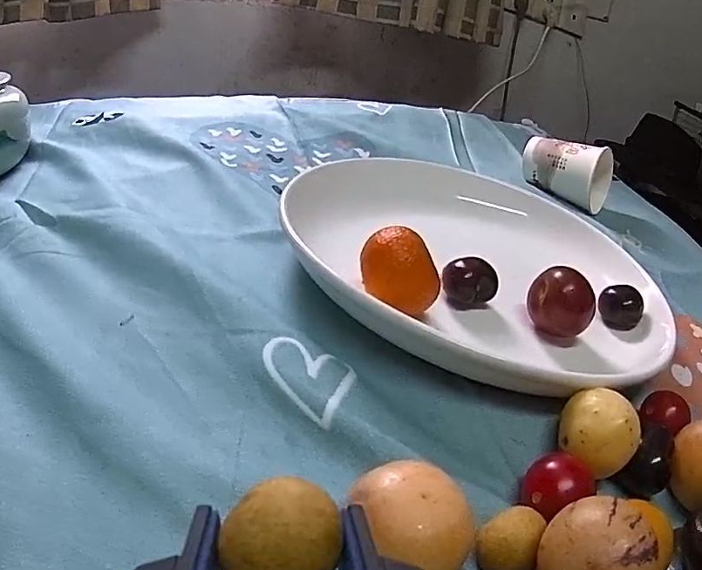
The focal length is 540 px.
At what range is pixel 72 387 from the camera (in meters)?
0.20

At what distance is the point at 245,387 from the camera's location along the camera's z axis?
8.67 inches

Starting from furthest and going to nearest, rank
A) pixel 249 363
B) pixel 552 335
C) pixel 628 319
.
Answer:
pixel 628 319 > pixel 552 335 > pixel 249 363

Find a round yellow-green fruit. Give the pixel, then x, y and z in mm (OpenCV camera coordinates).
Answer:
(282, 537), at (-13, 50, 98)

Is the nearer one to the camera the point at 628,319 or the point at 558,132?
the point at 628,319

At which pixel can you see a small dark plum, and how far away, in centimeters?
(469, 281), 28.8 centimeters

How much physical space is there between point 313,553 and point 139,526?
0.09 metres

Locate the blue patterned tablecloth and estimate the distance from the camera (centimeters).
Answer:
(16, 371), 19.7 centimeters

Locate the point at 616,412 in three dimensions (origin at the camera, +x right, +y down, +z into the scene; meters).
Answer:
(0.113, 0.048, 0.201)

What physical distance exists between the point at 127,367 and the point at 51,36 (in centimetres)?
95.1

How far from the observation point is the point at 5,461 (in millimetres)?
160

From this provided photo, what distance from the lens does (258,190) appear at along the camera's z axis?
394 millimetres

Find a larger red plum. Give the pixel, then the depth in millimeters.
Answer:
(562, 301), 275 millimeters

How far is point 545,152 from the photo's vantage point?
52.1 centimetres

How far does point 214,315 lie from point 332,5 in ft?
2.81

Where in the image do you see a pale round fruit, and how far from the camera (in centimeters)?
(414, 519), 15.1 centimeters

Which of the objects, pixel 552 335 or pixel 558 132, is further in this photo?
pixel 558 132

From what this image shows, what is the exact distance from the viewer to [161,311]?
0.25m

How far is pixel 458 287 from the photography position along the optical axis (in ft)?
0.95

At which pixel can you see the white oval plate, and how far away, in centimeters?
(478, 197), 42.3 centimeters

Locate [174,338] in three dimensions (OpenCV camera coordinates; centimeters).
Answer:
(-8.1, 2.4, 23.8)

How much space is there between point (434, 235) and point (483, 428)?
0.18 m

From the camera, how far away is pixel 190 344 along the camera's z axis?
236 millimetres
